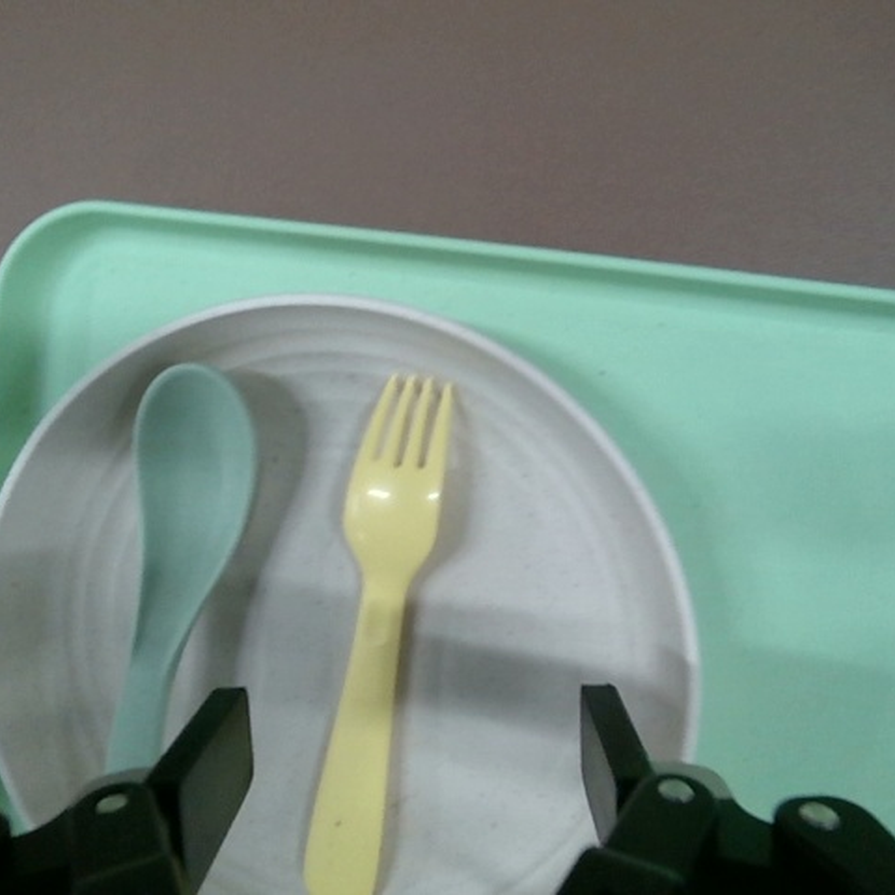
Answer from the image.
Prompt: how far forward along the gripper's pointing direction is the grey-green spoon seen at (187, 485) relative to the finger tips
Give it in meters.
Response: Looks like 0.033 m.

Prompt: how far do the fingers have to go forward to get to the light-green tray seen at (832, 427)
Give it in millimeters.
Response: Estimated 33 mm.

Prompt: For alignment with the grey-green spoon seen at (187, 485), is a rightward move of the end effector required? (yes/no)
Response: No.

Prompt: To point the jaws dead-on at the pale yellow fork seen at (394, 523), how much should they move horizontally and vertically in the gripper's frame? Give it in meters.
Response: The in-plane displacement from the gripper axis to the pale yellow fork seen at (394, 523) amounts to 0.008 m to the left and 0.036 m up.

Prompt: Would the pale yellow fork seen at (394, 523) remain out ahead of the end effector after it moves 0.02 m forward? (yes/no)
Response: Yes.

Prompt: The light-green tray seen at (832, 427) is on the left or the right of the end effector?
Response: Right, no doubt.

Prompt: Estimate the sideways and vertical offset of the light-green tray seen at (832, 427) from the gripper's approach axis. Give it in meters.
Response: It's 0.109 m to the right and 0.062 m up in the gripper's frame.

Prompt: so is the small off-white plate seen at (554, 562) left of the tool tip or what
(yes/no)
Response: No.

